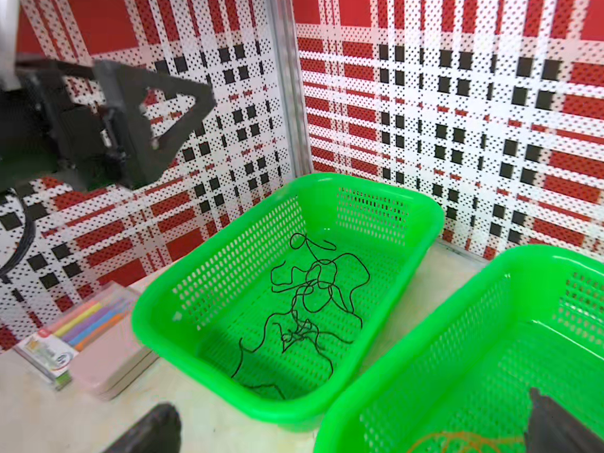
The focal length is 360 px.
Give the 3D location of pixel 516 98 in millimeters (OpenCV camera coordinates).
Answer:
(282, -156, 433)

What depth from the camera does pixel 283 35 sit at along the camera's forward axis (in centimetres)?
68.2

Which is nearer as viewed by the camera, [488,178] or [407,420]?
[407,420]

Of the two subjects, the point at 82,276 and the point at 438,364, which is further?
the point at 82,276

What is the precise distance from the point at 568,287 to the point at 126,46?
0.672 m

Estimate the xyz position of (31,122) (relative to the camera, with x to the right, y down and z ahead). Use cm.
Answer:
(-15.3, -5.6, 22.8)

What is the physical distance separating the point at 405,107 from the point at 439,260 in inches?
9.60

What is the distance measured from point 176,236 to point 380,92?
1.472 ft

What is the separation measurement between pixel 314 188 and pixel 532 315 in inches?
14.73

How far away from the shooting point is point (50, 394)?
463 mm

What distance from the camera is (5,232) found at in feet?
1.787

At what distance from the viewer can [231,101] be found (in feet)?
2.258

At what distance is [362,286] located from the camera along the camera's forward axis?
20.51 inches

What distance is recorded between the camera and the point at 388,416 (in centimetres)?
31.6

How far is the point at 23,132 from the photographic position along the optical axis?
22.6 centimetres

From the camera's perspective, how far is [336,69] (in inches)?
25.56

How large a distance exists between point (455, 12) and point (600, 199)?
293 millimetres

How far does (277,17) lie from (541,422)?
705 mm

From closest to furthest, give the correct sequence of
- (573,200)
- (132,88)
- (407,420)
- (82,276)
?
1. (132,88)
2. (407,420)
3. (573,200)
4. (82,276)

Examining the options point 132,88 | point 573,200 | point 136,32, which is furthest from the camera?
point 136,32

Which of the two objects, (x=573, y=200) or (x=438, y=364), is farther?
(x=573, y=200)

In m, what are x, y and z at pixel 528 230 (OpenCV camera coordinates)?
(0.346, 0.005, 0.499)

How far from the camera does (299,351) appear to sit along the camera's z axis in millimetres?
450
